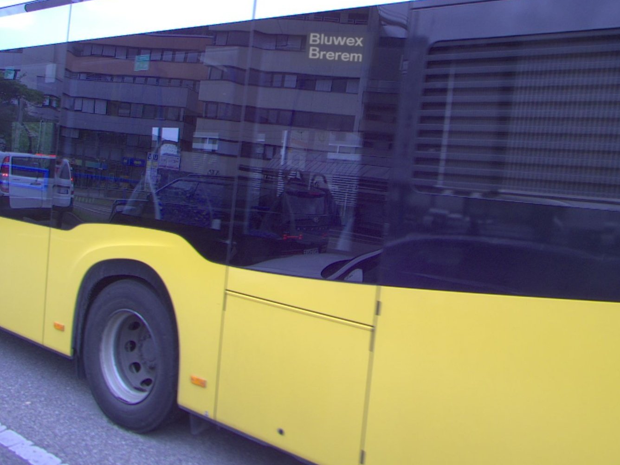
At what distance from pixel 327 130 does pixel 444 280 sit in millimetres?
3407

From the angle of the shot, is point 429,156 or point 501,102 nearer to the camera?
point 501,102

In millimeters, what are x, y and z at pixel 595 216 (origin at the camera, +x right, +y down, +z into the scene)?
(1091, -58, 1675)

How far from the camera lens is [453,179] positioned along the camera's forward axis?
1.96 meters

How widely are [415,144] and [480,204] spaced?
15.3 inches

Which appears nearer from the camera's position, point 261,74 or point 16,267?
point 261,74

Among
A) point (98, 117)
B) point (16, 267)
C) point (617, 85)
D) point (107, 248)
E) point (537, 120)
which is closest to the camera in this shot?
point (617, 85)

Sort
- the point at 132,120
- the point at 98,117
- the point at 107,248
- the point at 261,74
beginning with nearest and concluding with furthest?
1. the point at 261,74
2. the point at 107,248
3. the point at 132,120
4. the point at 98,117

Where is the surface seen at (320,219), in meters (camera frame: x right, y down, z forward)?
(0.11, -0.13, 4.54)

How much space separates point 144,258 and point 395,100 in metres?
1.79

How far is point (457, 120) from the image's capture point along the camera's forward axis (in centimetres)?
203

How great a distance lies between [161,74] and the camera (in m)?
4.04

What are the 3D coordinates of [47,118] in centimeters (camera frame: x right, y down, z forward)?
(-400, -168, 732)

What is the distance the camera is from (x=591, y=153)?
1648 millimetres

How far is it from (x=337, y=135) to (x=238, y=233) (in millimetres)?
2751

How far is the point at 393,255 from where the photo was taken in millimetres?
1983

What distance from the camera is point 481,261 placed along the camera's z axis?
1.79 m

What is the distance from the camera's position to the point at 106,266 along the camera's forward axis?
10.1 feet

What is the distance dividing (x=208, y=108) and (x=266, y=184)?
107 cm

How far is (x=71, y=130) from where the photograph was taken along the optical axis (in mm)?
3363

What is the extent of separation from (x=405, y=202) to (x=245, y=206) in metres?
0.94

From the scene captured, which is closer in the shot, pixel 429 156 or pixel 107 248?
pixel 429 156

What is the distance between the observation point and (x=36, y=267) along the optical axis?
11.6ft
